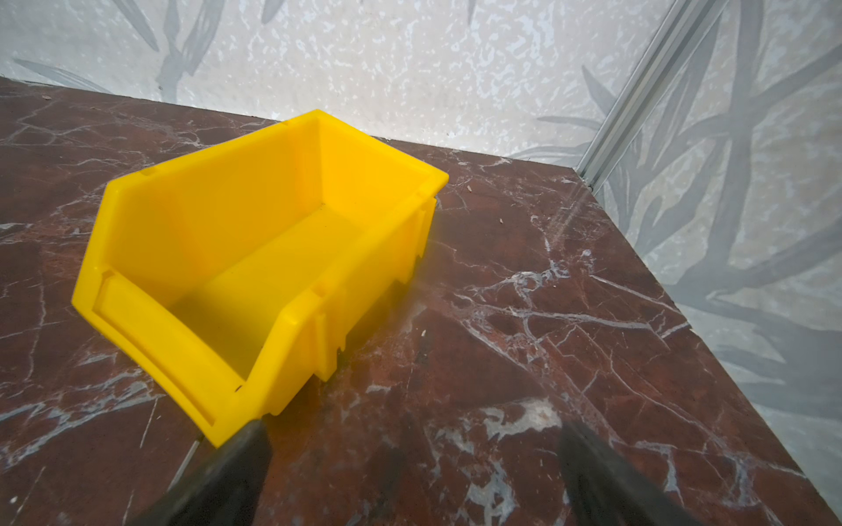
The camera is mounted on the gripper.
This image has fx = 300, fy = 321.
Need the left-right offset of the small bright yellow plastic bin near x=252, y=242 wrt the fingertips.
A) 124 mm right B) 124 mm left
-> B
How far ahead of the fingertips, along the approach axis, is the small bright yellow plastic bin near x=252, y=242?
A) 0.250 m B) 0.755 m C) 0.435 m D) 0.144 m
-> D
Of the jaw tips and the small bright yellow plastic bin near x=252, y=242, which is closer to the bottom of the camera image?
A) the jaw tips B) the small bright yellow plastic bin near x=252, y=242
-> A
